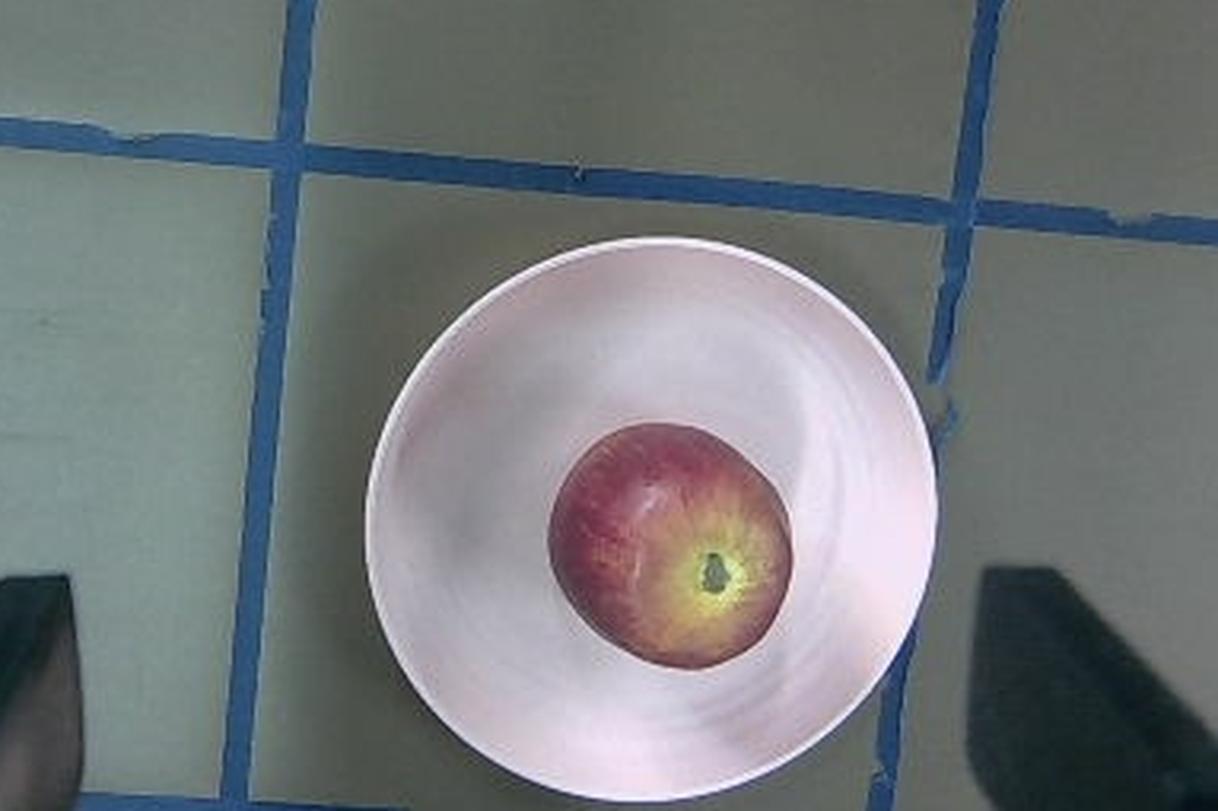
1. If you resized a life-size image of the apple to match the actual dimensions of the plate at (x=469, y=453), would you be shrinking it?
No.
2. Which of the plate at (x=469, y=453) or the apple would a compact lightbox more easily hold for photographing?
The apple.
